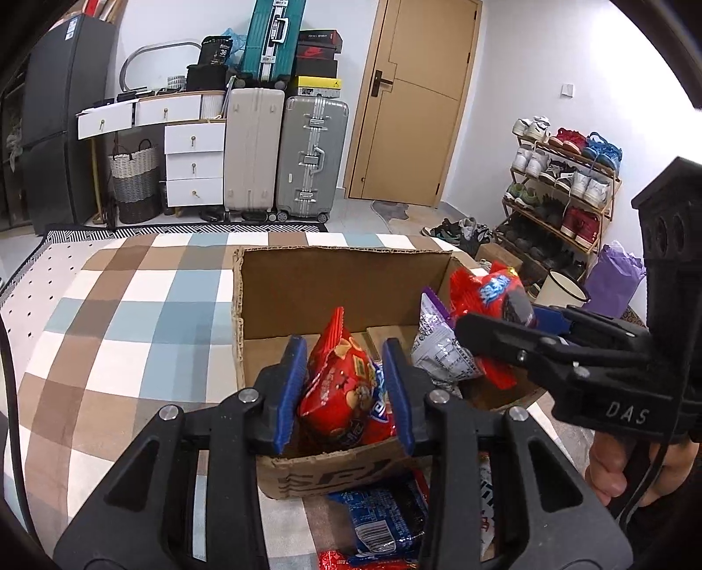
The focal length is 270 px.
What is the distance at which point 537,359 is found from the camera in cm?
10.7

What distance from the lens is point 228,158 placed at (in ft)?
5.062

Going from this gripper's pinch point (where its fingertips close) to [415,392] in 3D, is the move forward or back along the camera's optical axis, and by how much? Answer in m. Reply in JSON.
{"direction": "back", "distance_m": 0.051}

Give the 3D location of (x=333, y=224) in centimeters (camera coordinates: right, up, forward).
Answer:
(-7.6, 41.2, 210.4)

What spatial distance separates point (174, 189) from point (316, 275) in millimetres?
1856

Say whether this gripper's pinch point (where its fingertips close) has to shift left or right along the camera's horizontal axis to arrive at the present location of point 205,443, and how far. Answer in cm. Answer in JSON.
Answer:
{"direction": "left", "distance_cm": 4.0}

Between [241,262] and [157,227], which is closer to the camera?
[241,262]

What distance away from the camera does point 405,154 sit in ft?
8.789

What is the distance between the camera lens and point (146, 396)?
19.8cm

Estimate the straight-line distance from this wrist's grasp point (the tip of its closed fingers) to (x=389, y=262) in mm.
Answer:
152

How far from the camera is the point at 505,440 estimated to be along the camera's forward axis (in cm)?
5.7

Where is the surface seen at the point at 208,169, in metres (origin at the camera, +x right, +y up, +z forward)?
(-0.916, 0.722, 1.561)

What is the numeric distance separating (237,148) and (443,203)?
2.559m

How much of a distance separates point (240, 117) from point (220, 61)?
17.91 inches

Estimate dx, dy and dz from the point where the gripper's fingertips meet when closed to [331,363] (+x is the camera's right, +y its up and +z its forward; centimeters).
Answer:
(-0.5, -0.3, -1.9)

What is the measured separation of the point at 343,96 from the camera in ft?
7.074

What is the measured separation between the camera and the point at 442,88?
2.305m

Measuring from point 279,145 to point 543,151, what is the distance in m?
1.929

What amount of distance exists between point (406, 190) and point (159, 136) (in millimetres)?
2562

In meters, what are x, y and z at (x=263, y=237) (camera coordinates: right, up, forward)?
(-0.157, 0.077, 0.513)

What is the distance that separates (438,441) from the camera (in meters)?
0.061

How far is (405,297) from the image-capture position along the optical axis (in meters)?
0.295

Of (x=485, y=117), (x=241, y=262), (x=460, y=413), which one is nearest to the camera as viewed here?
(x=460, y=413)

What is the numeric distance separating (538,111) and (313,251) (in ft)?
8.754

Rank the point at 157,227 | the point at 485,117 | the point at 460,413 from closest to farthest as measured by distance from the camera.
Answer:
the point at 460,413, the point at 157,227, the point at 485,117

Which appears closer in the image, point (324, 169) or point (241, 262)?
point (241, 262)
